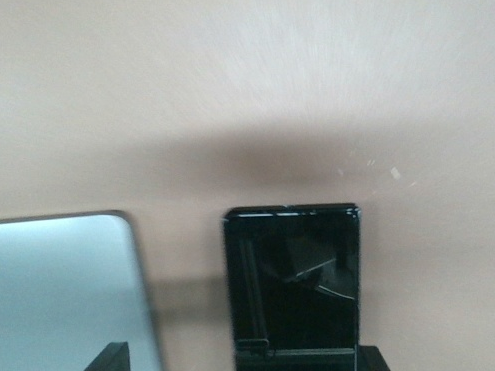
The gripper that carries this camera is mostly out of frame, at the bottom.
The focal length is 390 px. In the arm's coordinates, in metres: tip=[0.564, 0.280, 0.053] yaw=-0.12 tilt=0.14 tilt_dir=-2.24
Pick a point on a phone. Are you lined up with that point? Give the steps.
Phone: at (296, 302)
Spot straight below the gripper: (257, 312)
Gap right in the image: about 0.020 m
Gap up in the image: about 0.006 m
Image right, in the arm's axes = (cos(yaw), sin(yaw)) = (cos(-0.12), sin(-0.12)) = (0.993, -0.120)
Image up, in the arm's axes = (-sin(yaw), cos(yaw)) = (0.120, 0.993)
Move = gap right * image right + gap up * image up = 0.020 * (0.993, -0.120) + 0.006 * (0.120, 0.993) = (0.021, 0.004) m
Target = tip + move = (0.564, 0.280) + (0.021, 0.004) = (0.585, 0.284) m
Length of the move = sqrt(0.021^2 + 0.004^2) = 0.021 m
Lined up (within 0.02 m)? 0.021 >= 0.02, so no
